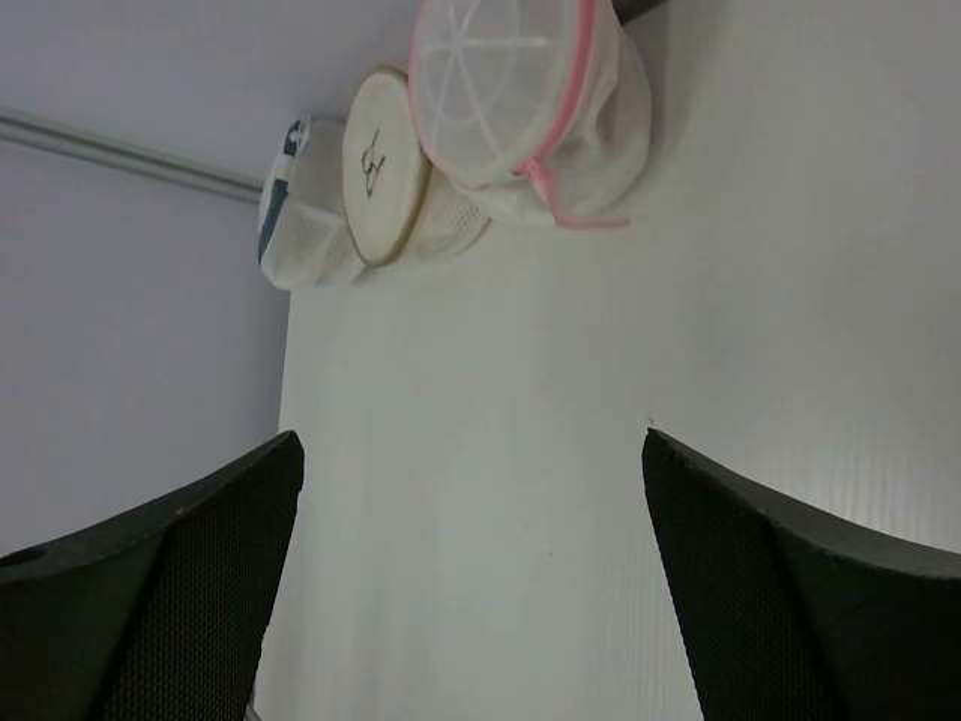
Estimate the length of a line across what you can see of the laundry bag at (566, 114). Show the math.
Actual size ≈ 15.7 cm
Opposite edges: (413, 114), (650, 114)
Apparent size = 650 − 413 = 237 px
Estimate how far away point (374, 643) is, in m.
0.564
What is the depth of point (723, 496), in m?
0.102
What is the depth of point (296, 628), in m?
0.711
